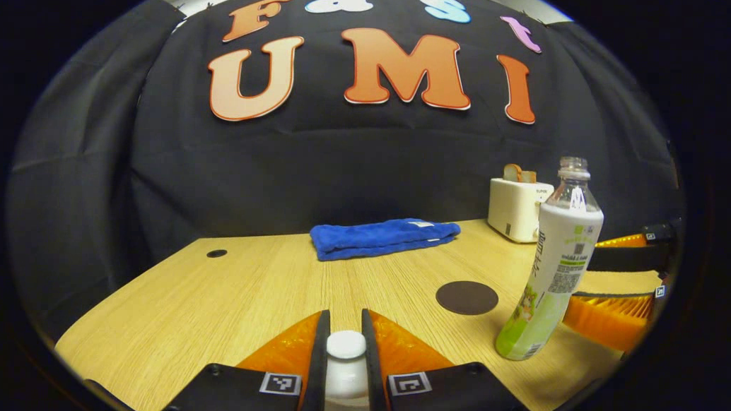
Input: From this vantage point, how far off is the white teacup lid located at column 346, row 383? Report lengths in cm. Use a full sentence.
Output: From the viewpoint of this photo, the white teacup lid located at column 346, row 383 is 7.3 centimeters away.
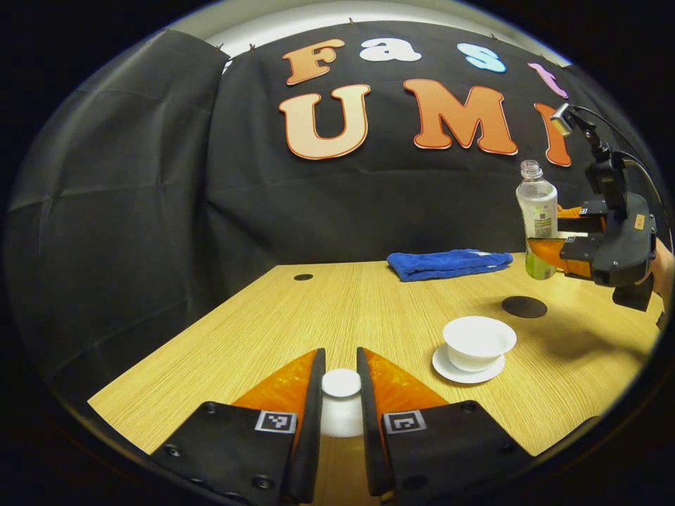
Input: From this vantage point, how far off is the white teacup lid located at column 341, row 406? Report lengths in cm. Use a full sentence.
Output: From the viewpoint of this photo, the white teacup lid located at column 341, row 406 is 8.6 centimeters away.
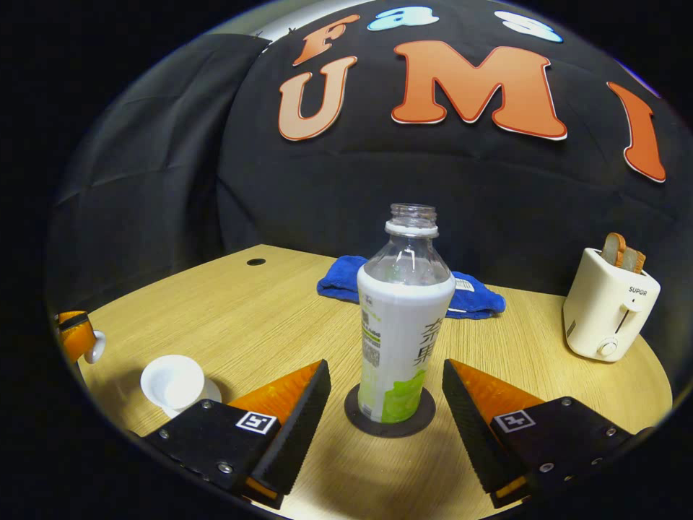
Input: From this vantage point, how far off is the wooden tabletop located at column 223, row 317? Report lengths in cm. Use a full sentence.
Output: From the viewpoint of this photo, the wooden tabletop located at column 223, row 317 is 35.1 centimeters away.
